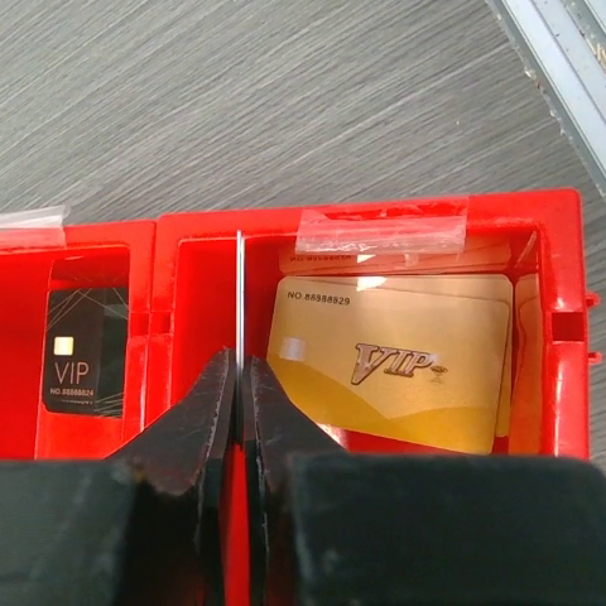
If you guide a person sharing the camera's view toward the black VIP card located at (86, 333) by clock directions, with 12 straight ahead, is it closer to 3 o'clock or 9 o'clock?
Answer: 9 o'clock
Would the left-right distance between the gold VIP card located at (384, 354) and the black VIP card located at (86, 333) start shrinking if the gold VIP card located at (384, 354) rolled toward the left of the picture?
Answer: yes
